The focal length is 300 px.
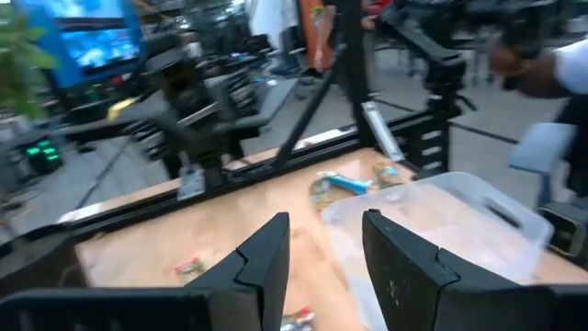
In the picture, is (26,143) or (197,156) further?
(26,143)

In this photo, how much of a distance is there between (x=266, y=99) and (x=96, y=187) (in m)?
3.104

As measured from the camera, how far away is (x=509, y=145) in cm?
220.4

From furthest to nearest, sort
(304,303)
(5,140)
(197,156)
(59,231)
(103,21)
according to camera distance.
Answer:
(5,140), (103,21), (197,156), (59,231), (304,303)

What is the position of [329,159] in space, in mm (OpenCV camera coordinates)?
(76, -21, 693)

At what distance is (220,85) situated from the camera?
1.324 ft

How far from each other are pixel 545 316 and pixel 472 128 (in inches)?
118.52

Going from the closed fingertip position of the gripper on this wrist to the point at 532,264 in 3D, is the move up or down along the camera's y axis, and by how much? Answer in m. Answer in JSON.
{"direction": "down", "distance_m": 0.071}

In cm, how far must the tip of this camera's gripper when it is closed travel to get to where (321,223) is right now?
37.9

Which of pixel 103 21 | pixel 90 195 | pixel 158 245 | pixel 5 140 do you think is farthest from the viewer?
pixel 5 140

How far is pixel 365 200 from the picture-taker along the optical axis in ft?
1.251

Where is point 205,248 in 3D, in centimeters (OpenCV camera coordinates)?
(-14.9, 13.1, 48.5)

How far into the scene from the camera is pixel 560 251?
325 millimetres

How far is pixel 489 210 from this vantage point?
1.161 ft

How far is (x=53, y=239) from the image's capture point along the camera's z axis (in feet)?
1.416

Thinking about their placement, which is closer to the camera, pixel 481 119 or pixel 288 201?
pixel 288 201

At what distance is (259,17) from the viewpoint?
4166 millimetres

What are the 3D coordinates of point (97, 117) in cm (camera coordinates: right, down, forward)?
(-70.3, -18.2, 104.4)

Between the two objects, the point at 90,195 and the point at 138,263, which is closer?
the point at 138,263

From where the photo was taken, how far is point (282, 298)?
8.7 centimetres

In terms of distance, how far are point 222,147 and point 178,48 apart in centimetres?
24.4

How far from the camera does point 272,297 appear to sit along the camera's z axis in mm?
72

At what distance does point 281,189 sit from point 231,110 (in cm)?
23.1

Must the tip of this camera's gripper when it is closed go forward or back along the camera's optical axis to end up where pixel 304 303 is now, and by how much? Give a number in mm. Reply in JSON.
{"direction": "forward", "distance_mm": 239}

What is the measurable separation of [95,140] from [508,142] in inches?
103.78

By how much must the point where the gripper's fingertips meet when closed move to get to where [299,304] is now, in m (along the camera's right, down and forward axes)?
(-0.007, 0.142, 0.240)

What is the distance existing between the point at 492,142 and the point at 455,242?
93.55 inches
